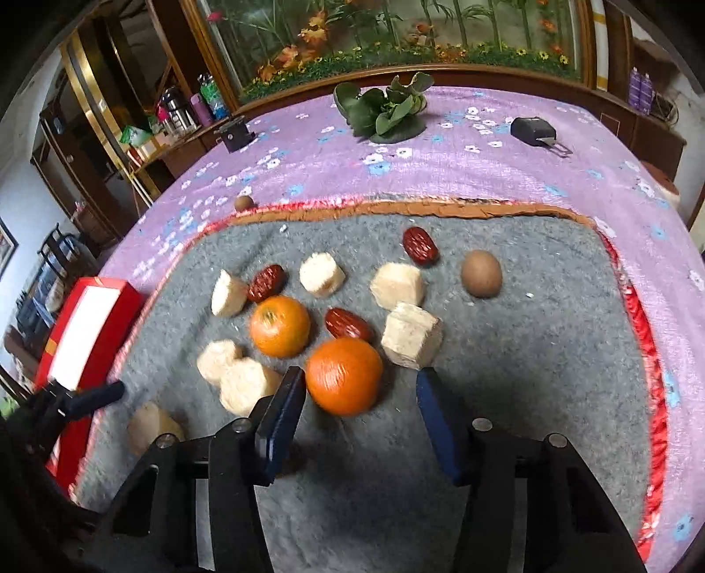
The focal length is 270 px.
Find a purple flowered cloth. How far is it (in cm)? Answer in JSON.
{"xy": [304, 154], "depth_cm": 32.5}
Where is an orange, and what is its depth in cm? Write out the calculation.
Location: (343, 370)
Edge pixels: (343, 337), (343, 415)
Size in the image = 415 - 337 = 78 px
True size: about 3.3 cm
Depth = focal length * true size / size in the image = 270 * 3.3 / 78 = 11.4 cm
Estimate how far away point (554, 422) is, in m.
0.095
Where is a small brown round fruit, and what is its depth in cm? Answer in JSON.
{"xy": [480, 273], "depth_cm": 12.9}
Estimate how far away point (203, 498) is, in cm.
10.5
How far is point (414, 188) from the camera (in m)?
0.211
